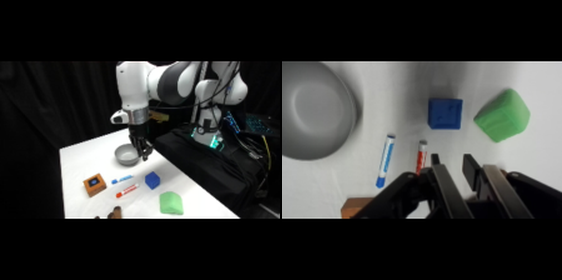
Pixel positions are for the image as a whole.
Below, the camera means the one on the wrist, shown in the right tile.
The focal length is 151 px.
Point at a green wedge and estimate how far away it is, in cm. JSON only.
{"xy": [502, 115], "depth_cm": 30.5}
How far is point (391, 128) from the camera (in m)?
0.333
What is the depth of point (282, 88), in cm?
28.9
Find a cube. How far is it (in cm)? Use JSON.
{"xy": [445, 114], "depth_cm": 28.4}
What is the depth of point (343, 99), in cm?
30.9
